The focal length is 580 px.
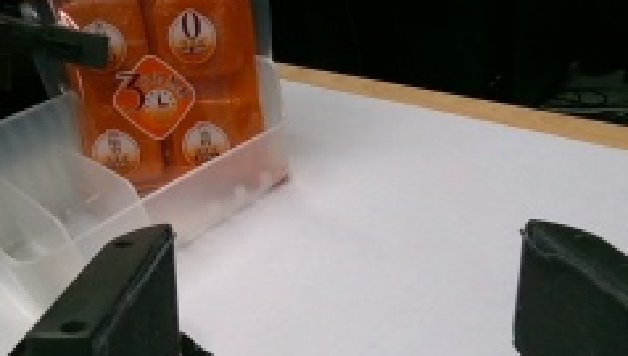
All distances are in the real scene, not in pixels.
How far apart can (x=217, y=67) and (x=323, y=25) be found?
3.986 ft

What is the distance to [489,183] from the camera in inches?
16.25

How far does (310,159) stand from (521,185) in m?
0.171

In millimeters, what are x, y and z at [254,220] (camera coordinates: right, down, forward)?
(-43, 31, 417)

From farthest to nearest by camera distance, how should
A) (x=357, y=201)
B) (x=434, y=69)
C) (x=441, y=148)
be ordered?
(x=434, y=69) > (x=441, y=148) > (x=357, y=201)

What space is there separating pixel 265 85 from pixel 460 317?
9.17 inches

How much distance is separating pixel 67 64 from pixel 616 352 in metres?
0.435

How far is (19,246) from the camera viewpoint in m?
0.433

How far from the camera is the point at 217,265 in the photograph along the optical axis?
0.377m

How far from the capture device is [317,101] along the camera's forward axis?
1.952 ft

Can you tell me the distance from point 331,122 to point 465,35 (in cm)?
128.4

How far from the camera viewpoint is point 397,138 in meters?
0.496

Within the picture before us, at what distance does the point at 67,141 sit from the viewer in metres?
0.453

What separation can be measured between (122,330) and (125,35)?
15.38 inches

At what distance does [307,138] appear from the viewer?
1.721ft

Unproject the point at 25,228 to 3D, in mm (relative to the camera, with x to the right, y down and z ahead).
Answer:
(-223, 39, 435)

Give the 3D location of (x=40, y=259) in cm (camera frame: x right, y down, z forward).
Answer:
(-15.8, 4.7, 32.4)

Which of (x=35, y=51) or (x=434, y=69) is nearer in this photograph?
(x=35, y=51)

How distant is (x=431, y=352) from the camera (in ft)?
0.929

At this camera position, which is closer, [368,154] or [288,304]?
[288,304]

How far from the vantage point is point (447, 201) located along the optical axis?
0.399m

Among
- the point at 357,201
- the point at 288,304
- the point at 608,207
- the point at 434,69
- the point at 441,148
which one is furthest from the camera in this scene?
the point at 434,69

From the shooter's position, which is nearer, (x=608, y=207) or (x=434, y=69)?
(x=608, y=207)
